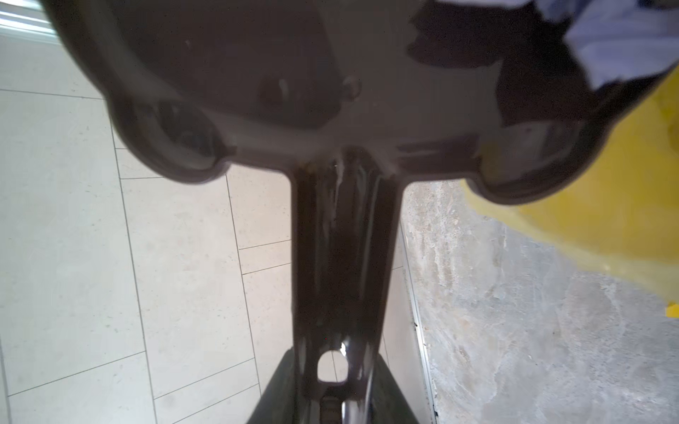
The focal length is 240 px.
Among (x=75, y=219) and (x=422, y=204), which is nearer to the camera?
(x=75, y=219)

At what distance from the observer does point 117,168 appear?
0.31 m

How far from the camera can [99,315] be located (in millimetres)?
291

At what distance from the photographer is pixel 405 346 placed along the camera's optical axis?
50.7cm

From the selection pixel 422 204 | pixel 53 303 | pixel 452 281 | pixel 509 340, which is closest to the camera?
pixel 53 303

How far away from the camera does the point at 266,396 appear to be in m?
0.06

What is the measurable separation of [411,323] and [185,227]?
47.0cm

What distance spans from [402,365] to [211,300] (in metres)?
0.40

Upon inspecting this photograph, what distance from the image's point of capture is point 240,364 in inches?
14.15

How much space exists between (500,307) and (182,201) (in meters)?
0.47

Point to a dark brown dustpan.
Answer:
(294, 73)

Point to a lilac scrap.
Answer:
(625, 36)

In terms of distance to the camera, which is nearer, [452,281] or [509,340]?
[509,340]

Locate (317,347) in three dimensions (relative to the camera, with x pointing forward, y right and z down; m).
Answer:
(0.075, -0.003, 0.036)

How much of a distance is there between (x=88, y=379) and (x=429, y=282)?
0.50 metres

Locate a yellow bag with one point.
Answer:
[605,221]

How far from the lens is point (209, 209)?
1.181 feet

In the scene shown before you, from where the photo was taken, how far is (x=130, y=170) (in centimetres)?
31.9

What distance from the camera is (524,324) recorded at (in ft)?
1.02

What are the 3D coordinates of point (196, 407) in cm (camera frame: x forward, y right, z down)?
(32.9, -18.2, 23.5)
